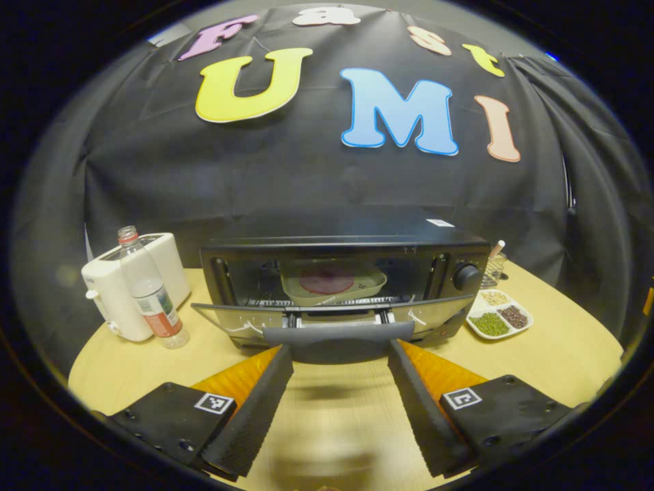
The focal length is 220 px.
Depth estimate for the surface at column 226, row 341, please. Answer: About 32.7 centimeters.
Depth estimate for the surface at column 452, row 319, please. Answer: About 25.6 centimeters.
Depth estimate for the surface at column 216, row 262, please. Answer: About 22.9 centimeters.
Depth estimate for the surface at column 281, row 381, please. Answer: About 10.9 centimeters.
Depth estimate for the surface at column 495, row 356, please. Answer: About 24.1 centimeters.
